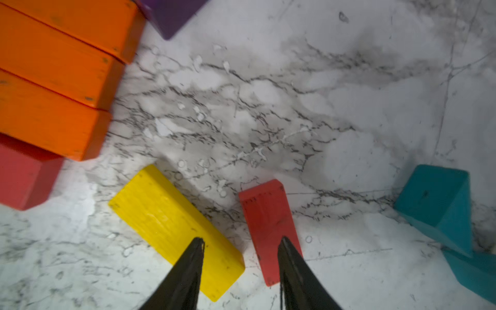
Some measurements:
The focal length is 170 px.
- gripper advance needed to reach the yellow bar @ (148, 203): 16 mm.
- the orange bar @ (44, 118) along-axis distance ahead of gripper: 27 mm.
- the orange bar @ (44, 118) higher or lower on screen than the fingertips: Higher.
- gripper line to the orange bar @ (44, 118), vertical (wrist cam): 60 mm up.
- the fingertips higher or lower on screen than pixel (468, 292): Higher.
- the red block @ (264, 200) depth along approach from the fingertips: 25 mm.
